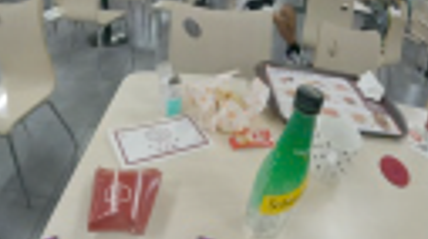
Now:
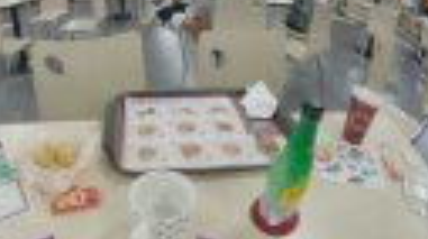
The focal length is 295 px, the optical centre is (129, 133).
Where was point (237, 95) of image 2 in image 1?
[352, 80]
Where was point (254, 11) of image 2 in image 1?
[340, 14]
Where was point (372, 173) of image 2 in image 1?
out of view
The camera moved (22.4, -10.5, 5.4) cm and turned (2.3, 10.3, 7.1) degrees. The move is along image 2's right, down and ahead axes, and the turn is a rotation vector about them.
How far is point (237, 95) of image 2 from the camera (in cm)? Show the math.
Match in image 1: (352, 80)
Lens distortion: too large to triangulate
Depth by eye ≈ 73.6 cm
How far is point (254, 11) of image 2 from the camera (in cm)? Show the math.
Match in image 1: (340, 14)
Lens distortion: too large to triangulate
Depth by eye ≈ 163.3 cm
